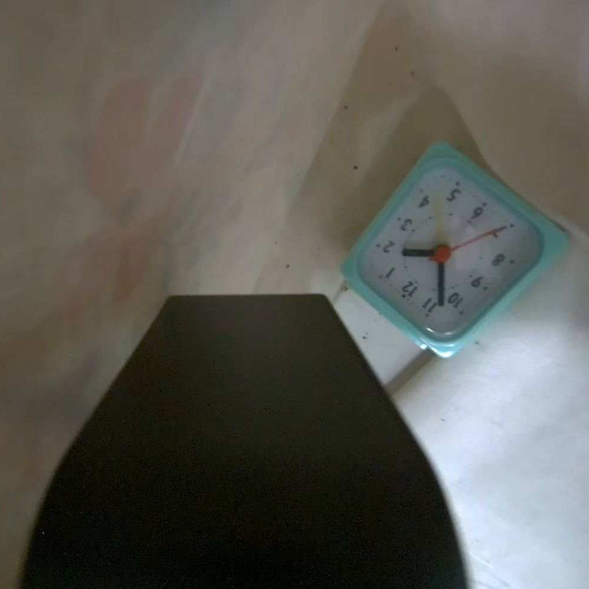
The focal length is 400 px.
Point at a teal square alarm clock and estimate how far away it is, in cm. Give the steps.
Pixel: (454, 248)
Edge pixels: (385, 207), (510, 302)
Size in pixels = sqrt((510 - 385)^2 + (302 - 207)^2) = 157 px
True size ≈ 7.7 cm
Depth = focal length * true size / size in pixels = 400 * 7.7 / 157 = 19.6 cm
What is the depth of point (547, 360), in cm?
17.2
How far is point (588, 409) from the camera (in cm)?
16.3
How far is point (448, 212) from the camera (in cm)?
19.7
